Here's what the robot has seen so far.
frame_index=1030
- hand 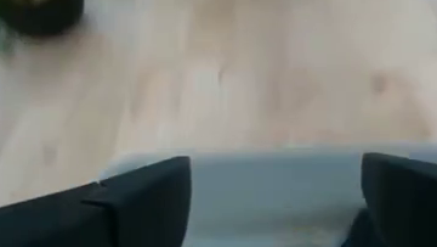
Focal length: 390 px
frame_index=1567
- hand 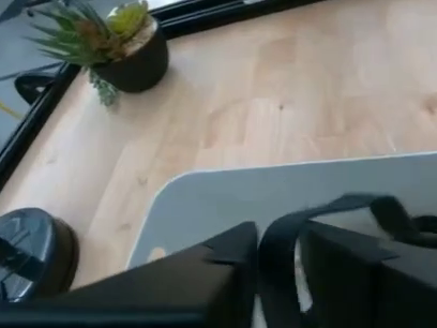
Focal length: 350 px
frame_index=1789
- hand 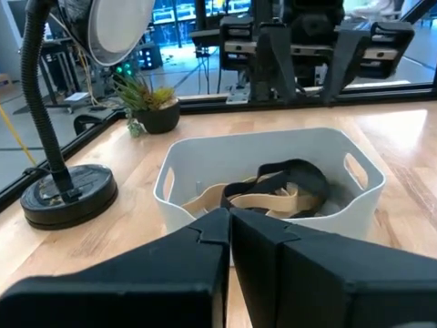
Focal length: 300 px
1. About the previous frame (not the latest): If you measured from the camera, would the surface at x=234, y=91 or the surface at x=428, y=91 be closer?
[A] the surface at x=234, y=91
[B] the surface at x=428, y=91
[B] the surface at x=428, y=91
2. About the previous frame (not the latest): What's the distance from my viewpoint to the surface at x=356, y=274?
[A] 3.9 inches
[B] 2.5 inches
[B] 2.5 inches
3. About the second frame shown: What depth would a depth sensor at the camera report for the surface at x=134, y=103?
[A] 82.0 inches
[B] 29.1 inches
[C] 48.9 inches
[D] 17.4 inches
[D] 17.4 inches
